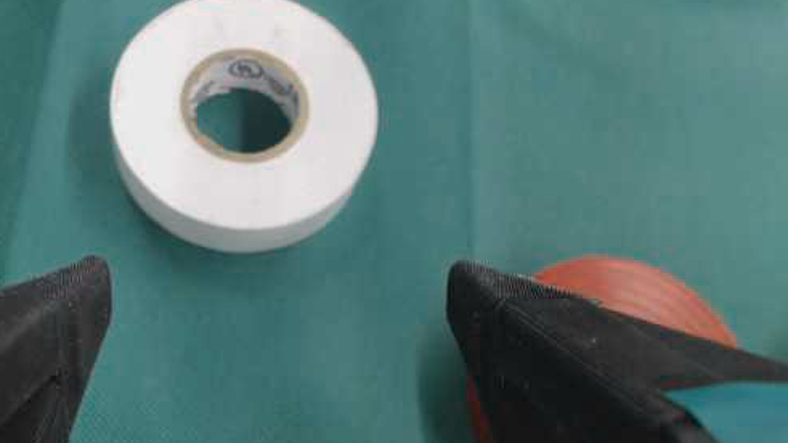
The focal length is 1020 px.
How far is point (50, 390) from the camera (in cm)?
14.4
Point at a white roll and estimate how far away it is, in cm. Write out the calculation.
Location: (236, 39)
Endpoints: (111, 121), (376, 121)
Apparent size = 376 - 111 = 265 px
Real size ≈ 7.3 cm
Distance from the camera = focal length * real size / apparent size = 1020 * 7.3 / 265 = 28.1 cm
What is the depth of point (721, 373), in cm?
10.2
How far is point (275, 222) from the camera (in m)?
0.273
